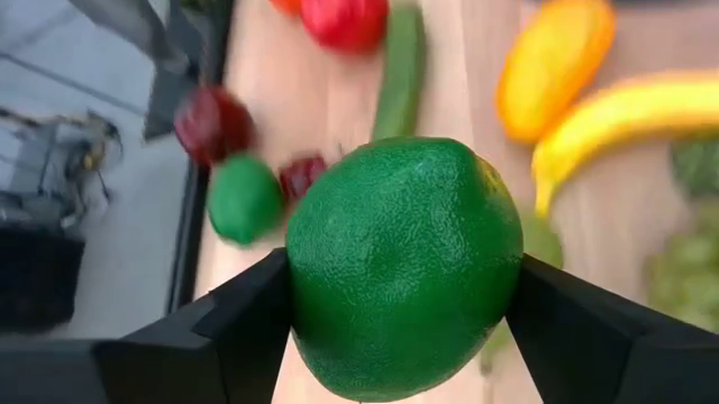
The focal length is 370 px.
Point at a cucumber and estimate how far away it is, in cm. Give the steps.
Pixel: (406, 52)
Endpoints: (384, 70), (424, 76)
Size in the image = √((424 - 384)² + (76 - 70)²) = 40 px
Real size ≈ 3.5 cm
Distance from the camera = focal length × real size / size in the image = 370 × 3.5 / 40 = 32.4 cm
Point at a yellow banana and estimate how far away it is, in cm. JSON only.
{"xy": [663, 104], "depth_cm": 21.6}
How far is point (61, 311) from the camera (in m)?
1.864
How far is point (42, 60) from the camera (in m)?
3.055
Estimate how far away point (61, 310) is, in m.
1.865
